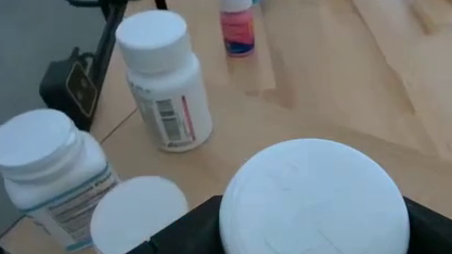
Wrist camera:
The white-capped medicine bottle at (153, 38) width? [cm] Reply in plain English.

For the white-capped medicine bottle at (153, 38), the width is 4.7 cm.

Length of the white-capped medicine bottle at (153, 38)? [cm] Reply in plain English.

Based on the photo, the length of the white-capped medicine bottle at (153, 38) is estimated at 10.1 cm.

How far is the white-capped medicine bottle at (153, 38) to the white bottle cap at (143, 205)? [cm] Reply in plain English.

The vector from the white-capped medicine bottle at (153, 38) to the white bottle cap at (143, 205) has a length of 10.5 cm.

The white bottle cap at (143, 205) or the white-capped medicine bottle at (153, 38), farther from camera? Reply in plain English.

Of the two, the white bottle cap at (143, 205) and the white-capped medicine bottle at (153, 38), the farther is the white-capped medicine bottle.

